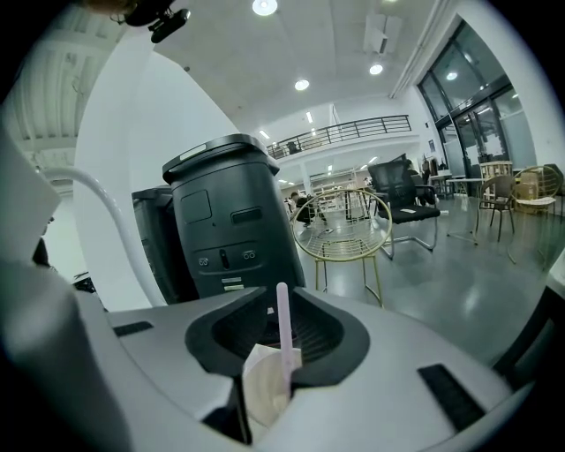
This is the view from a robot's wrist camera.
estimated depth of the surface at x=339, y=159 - 15.8 feet
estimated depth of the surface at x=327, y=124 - 15.2 feet
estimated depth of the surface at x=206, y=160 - 1.6 feet
